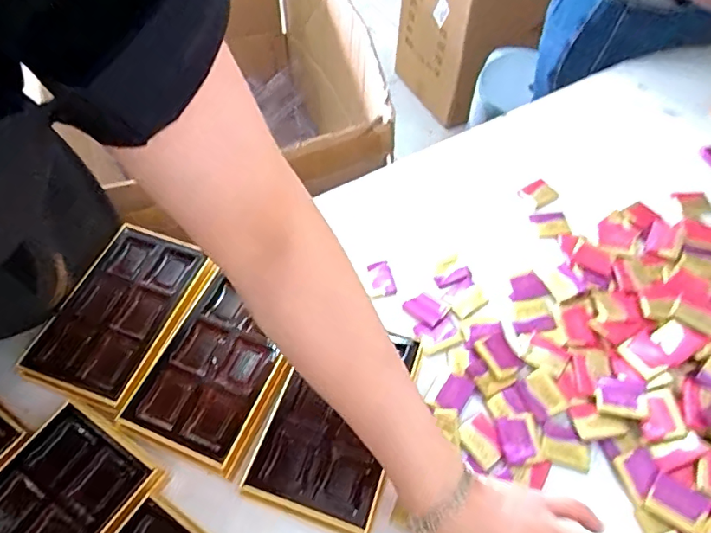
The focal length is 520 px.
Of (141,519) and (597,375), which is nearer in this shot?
(141,519)

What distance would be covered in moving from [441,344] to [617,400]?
0.156 m

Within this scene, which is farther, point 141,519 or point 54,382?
point 54,382

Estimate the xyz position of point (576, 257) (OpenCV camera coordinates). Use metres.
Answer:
(0.229, -0.009, 0.540)

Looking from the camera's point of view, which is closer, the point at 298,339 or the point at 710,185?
the point at 298,339

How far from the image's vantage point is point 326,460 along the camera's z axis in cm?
40.7

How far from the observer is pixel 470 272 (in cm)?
53.8

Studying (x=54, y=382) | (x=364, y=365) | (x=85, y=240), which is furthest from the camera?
(x=85, y=240)

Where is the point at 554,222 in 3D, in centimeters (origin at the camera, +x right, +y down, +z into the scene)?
(21.9, -4.8, 57.5)

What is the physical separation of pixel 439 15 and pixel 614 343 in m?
1.422

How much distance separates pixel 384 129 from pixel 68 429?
19.52 inches

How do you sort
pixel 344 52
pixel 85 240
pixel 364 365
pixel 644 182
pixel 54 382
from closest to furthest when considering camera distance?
pixel 364 365
pixel 54 382
pixel 85 240
pixel 644 182
pixel 344 52

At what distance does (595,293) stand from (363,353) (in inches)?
11.53

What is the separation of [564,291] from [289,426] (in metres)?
0.299

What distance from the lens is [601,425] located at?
17.44 inches

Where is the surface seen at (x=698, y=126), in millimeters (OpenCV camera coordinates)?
(444, -181, 676)

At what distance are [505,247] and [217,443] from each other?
34.4 cm

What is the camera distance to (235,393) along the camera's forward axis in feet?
1.438

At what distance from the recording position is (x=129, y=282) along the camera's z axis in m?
0.499

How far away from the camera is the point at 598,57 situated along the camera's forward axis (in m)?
0.769

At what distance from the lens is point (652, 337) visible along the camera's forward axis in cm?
48.0

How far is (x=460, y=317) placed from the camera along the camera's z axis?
50.8 centimetres

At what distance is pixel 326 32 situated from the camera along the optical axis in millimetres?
1017
